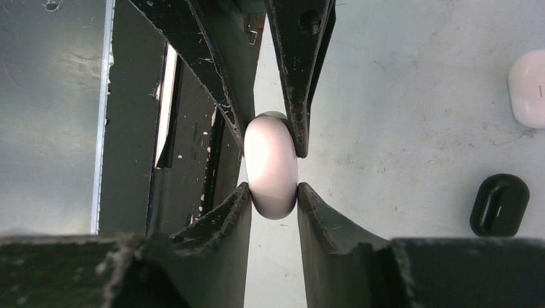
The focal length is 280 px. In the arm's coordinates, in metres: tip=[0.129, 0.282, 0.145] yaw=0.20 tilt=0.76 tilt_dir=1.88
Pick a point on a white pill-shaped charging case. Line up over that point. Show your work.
White pill-shaped charging case: at (269, 149)
Spot straight below the gripper: (273, 187)
Error right in the image ≈ -0.001 m
Error up in the image ≈ 0.023 m
Image right, in the arm's axes = (cos(yaw), sin(yaw)) = (cos(0.20), sin(0.20)) = (0.980, 0.199)
Image up, in the arm's axes = (-sin(yaw), cos(yaw)) = (-0.199, 0.980)
Move = error right * image right + error up * image up = -0.001 * (0.980, 0.199) + 0.023 * (-0.199, 0.980) = (-0.006, 0.022) m
Goal = tip + move = (0.129, 0.282) + (-0.006, 0.022) = (0.123, 0.304) m
Distance to move = sqrt((-0.006)^2 + 0.022^2) = 0.023 m
Lined up already (within 0.02 m)? 0.023 >= 0.02, so no
